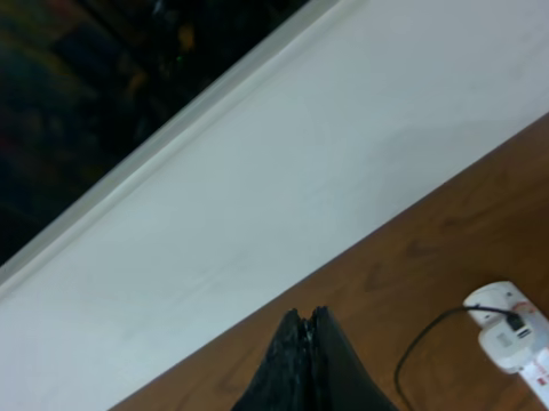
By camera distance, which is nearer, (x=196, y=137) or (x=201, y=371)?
(x=196, y=137)

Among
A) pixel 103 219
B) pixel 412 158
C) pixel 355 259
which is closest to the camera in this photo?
pixel 103 219

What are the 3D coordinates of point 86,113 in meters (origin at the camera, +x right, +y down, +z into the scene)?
(-0.960, -0.472, 1.940)

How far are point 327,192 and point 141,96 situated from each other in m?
1.765

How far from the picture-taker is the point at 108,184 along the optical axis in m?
0.544

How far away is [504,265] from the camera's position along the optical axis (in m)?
0.510

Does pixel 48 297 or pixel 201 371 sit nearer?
pixel 48 297

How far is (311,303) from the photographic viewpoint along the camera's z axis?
0.673 meters

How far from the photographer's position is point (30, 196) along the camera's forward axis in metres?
1.520

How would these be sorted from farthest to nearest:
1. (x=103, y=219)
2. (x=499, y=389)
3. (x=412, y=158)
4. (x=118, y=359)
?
(x=118, y=359)
(x=412, y=158)
(x=103, y=219)
(x=499, y=389)

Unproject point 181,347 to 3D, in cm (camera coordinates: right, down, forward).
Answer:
(-18.6, 28.6, 75.6)

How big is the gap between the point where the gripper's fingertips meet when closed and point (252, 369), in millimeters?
630

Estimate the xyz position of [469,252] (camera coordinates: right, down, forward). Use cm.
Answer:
(29.9, 7.3, 55.1)

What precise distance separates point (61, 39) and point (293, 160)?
2074 millimetres

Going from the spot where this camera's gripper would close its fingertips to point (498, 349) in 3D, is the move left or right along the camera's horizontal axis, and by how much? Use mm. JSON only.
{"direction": "right", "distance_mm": 250}

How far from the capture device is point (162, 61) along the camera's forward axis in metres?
1.933

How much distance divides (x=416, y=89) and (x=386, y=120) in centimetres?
6.0

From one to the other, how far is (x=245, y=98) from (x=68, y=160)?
5.036ft

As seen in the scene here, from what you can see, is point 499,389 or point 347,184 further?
point 347,184

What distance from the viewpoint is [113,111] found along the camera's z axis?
6.491 feet

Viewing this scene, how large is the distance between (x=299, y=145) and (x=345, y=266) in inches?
10.24

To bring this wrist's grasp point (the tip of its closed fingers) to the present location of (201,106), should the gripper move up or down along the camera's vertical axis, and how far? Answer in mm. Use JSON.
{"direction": "up", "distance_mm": 166}

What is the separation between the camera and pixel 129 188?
525mm

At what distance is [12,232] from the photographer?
140.3cm

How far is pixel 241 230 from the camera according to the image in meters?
0.606

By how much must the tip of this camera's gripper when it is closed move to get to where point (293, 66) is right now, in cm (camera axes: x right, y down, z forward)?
(2.0, -21.1, 37.3)

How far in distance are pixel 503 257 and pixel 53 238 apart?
65.8 cm
